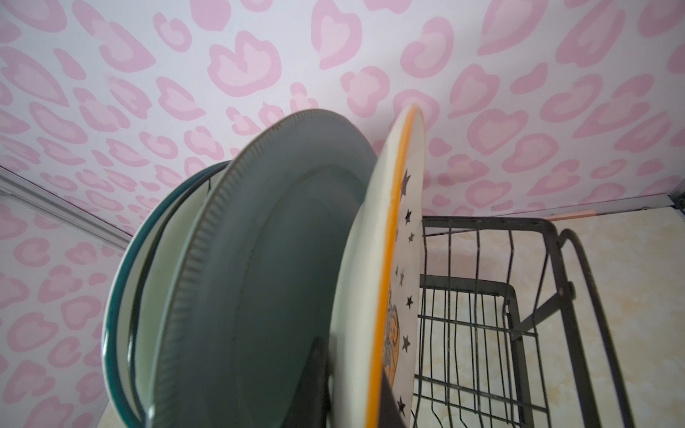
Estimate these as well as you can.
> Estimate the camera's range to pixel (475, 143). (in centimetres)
36.0 cm
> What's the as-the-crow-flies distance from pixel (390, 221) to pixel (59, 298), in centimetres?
84.4 cm
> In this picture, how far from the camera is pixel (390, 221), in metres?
0.073 m
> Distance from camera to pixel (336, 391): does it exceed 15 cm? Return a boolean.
false
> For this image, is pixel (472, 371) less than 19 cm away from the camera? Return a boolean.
false
